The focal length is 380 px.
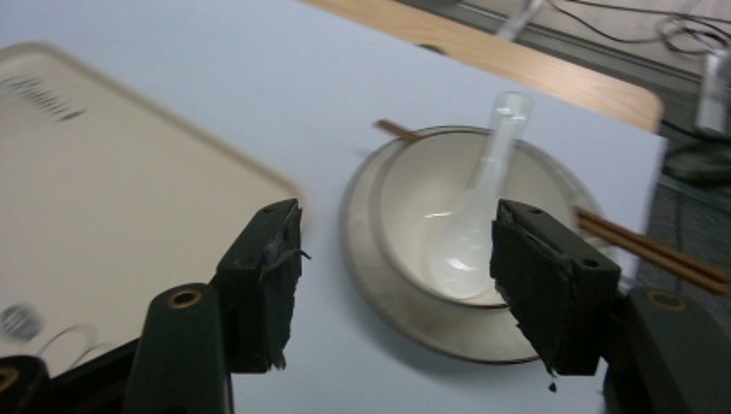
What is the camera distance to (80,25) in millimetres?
418

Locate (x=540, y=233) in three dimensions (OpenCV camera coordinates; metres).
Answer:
(0.038, 0.006, 0.081)

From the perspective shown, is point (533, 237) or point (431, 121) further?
point (431, 121)

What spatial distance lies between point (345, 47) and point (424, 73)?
0.303 ft

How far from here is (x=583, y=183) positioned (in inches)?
12.69

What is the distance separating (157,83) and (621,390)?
42.3 centimetres

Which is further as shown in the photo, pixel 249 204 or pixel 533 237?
pixel 249 204

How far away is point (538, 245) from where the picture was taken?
8.0 cm

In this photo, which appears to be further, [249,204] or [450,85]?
[450,85]

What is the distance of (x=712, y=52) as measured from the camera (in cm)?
132.4

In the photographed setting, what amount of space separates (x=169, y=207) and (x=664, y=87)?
1672 mm

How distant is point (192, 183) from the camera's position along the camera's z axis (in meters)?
0.303

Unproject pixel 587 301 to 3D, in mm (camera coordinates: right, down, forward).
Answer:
(41, 17, 68)

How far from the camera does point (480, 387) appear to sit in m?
0.233

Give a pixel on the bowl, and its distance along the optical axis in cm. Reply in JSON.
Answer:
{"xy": [445, 211], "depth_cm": 24.7}

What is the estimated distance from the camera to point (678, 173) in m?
1.122

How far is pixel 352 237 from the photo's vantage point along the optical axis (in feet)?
0.826

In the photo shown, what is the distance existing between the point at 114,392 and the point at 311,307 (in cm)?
19.7
